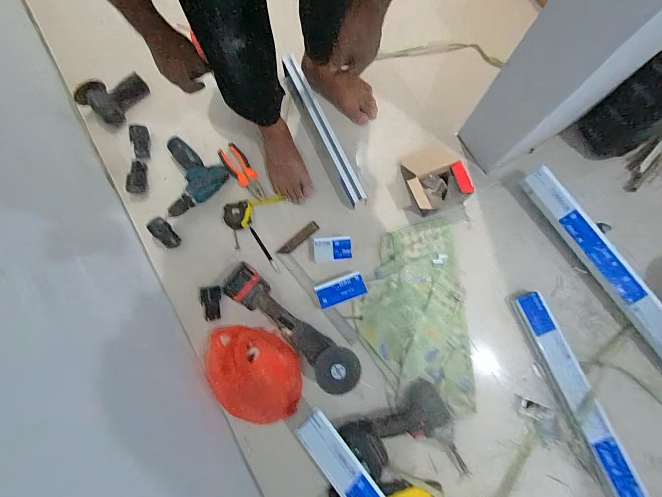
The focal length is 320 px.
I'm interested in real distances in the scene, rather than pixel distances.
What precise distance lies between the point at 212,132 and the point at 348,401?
0.789 metres

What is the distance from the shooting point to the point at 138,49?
0.887 metres

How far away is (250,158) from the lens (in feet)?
2.843

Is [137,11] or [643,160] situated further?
[643,160]

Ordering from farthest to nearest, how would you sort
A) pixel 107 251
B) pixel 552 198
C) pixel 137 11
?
pixel 552 198
pixel 107 251
pixel 137 11

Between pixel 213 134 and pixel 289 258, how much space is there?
1.333 feet

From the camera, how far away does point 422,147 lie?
87.0 centimetres

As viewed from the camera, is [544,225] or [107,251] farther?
[544,225]

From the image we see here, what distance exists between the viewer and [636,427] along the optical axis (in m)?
0.718

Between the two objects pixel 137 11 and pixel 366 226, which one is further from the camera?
pixel 366 226

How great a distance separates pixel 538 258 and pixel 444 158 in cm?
34.7

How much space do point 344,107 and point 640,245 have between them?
0.906 metres

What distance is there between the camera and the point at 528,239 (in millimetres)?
813

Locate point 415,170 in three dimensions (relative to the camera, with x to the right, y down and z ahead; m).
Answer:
(0.225, -0.208, 0.848)

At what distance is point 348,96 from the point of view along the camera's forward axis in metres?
0.883

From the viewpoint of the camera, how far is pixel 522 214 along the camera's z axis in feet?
2.726

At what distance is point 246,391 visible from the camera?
0.696 meters

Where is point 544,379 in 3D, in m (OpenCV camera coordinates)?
(0.487, 0.298, 0.725)

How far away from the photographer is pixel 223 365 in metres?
0.725

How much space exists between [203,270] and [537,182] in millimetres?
859

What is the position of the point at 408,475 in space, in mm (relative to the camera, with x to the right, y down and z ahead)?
(170, 498, 697)

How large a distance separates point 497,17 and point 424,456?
4.326 feet

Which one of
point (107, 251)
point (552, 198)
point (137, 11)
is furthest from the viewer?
point (552, 198)
